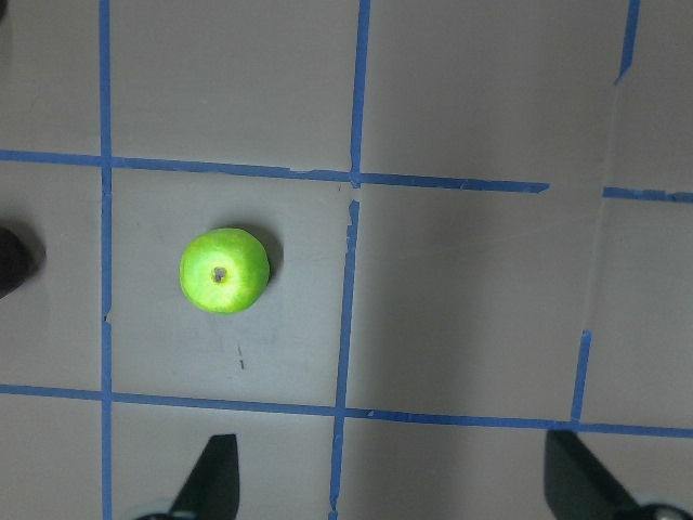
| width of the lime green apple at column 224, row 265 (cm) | 7.6 |
